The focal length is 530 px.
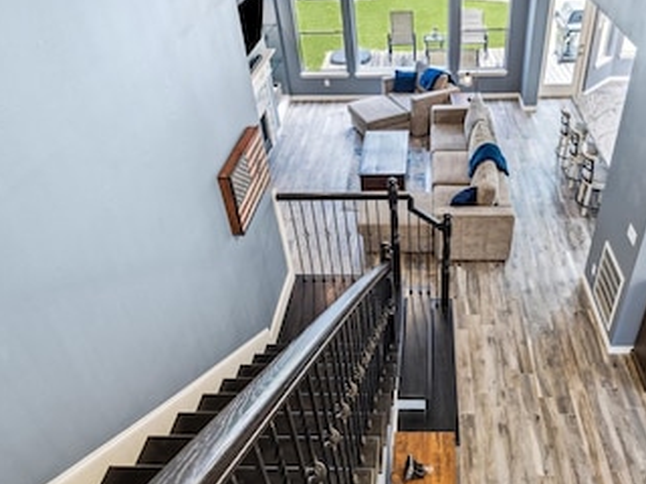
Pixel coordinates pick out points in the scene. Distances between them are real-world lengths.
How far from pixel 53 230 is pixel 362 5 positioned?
10.8 meters

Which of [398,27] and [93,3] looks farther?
[398,27]

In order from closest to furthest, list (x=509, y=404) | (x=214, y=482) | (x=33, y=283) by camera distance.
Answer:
(x=214, y=482)
(x=33, y=283)
(x=509, y=404)

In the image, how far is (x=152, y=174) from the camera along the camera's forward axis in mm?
2857

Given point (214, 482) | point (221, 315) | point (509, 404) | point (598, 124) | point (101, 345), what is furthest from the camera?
point (598, 124)

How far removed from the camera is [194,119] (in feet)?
10.8

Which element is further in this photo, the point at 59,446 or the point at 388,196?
the point at 388,196

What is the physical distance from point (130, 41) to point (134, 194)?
724 mm

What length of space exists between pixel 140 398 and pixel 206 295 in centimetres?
75

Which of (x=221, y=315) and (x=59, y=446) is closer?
(x=59, y=446)

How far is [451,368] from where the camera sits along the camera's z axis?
4.36 m

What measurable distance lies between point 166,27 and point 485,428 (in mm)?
3845

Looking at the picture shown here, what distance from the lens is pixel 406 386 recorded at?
416cm

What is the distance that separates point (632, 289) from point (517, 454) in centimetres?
174

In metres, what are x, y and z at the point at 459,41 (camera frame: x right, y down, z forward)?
(2.55, -3.69, 9.33)

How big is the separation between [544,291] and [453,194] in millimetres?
1762

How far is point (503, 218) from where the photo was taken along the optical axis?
18.8 feet

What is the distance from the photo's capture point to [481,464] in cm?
426

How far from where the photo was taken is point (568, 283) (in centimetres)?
576

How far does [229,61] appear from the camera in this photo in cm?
381

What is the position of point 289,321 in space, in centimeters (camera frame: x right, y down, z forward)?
(-24, 68, 477)

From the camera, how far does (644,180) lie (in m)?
3.95

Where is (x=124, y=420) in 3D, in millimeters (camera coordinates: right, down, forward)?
(-900, 835, 2768)
